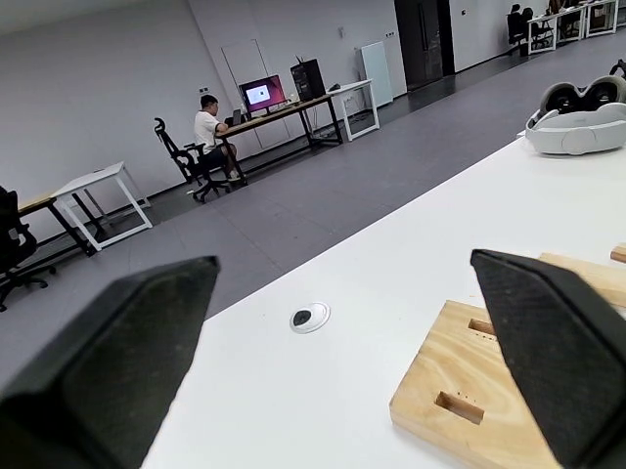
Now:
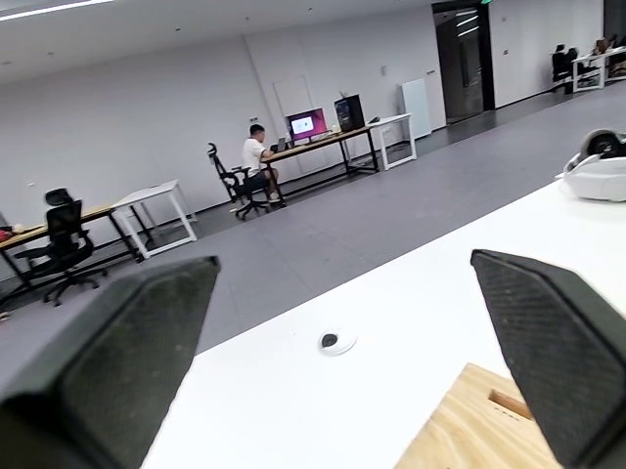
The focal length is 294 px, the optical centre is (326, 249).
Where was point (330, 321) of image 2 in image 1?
[302, 298]
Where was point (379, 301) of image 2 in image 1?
[351, 272]
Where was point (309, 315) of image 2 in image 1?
[279, 293]
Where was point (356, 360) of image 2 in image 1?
[332, 335]
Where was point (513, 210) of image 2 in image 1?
[478, 170]
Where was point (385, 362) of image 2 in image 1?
[362, 335]
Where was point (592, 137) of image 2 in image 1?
[551, 92]
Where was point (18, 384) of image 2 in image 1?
on the gripper
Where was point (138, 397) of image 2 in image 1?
on the gripper
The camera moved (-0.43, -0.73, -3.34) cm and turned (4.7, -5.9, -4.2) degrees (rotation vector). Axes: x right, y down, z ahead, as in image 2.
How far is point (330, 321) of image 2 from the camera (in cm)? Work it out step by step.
In image 1: (302, 298)
Lens distortion: small
Without the rotation = (302, 298) rotated by (-4.7, 5.9, 4.2) degrees = (328, 322)
Disparity in x = 328 − 330 = -2 px, too small to triangulate
Depth by eye ≈ 47.9 cm
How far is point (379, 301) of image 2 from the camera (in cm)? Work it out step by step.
In image 1: (351, 272)
Lens distortion: small
Without the rotation = (351, 272) rotated by (-4.7, 5.9, 4.2) degrees = (380, 300)
Disparity in x = 380 − 379 = 1 px, too small to triangulate
Depth by eye ≈ 49.9 cm
